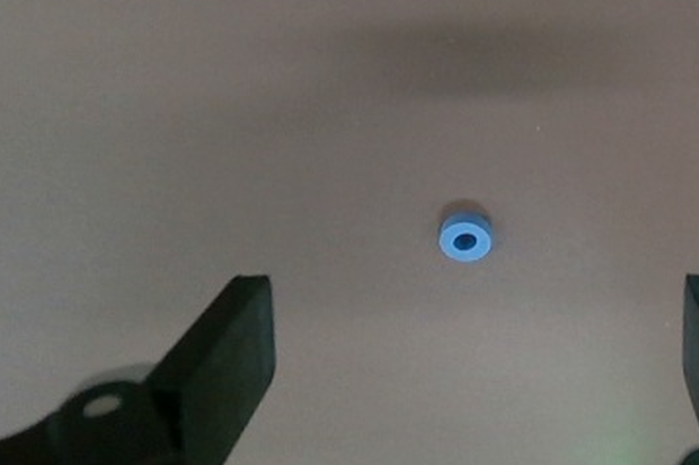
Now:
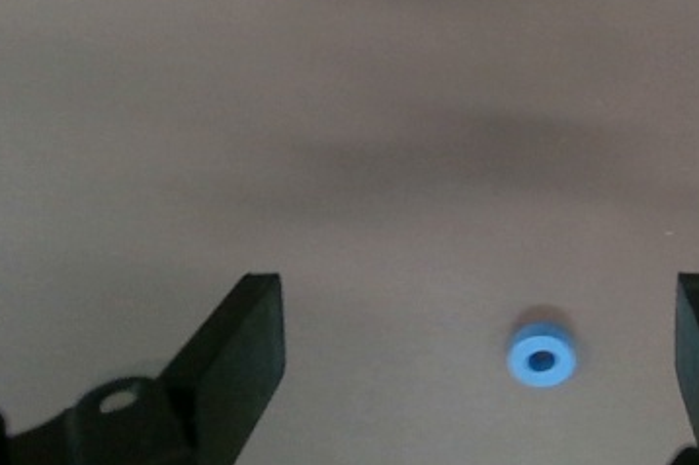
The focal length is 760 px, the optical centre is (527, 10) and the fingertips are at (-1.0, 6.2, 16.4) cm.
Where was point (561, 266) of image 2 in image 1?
[462, 167]
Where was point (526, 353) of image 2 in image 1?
[453, 236]
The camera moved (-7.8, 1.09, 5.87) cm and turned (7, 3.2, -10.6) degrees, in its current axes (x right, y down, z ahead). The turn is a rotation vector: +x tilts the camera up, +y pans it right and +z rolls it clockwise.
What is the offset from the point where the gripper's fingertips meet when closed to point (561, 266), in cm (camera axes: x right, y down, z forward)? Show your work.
Match in image 1: (462, 167)
Lens distortion: small
Corrected for the turn = (462, 167) rotated by (-7, -3.2, 10.6) degrees = (379, 248)
Parallax in x = 379 − 561 = -182 px
Pixels from centre = 379 − 527 = -148 px
Depth = (focal length × move right − pixels from centre × move ahead) ÷ parallax = (760 × (-7.8) − (-148) × 5.87) ÷ (-182) = (-5928 − (-868.76)) ÷ (-182) = -5059.24 ÷ (-182) = 27.8 cm
Right of the camera = (x − centre x) × depth ÷ focal length = (561 − 527) × 27.8 ÷ 760 = 1.2 cm
Down from the camera = (y − centre y) × depth ÷ focal length = (266 − 10) × 27.8 ÷ 760 = 9.4 cm
Offset = (right, down, depth) − fingertips = (1.2, 9.4, 27.8) − (-1.0, 6.2, 16.4) = (2.2, 3.2, 11.4) cm
Between the fingers? no
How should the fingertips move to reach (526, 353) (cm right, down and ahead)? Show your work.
Match in image 1: (453, 236)
Lens distortion: small
Corrected for the turn = (453, 236) rotated by (-7, -3.2, 10.6) degrees = (354, 321)
Parallax in x = 354 − 526 = -172 px
Pixels from centre = 354 − 527 = -173 px
Depth = (focal length × move right − pixels from centre × move ahead) ÷ parallax = (760 × (-7.8) − (-173) × 5.87) ÷ (-172) = (-5928 − (-1015.51)) ÷ (-172) = -4912.49 ÷ (-172) = 28.6 cm
Right of the camera = (x − centre x) × depth ÷ focal length = (526 − 527) × 28.6 ÷ 760 = 0.0 cm
Down from the camera = (y − centre y) × depth ÷ focal length = (353 − 10) × 28.6 ÷ 760 = 12.9 cm
Offset = (right, down, depth) − fingertips = (0.0, 12.9, 28.6) − (-1.0, 6.2, 16.4) = (1.0, 6.7, 12.2) cm
Between the fingers? no
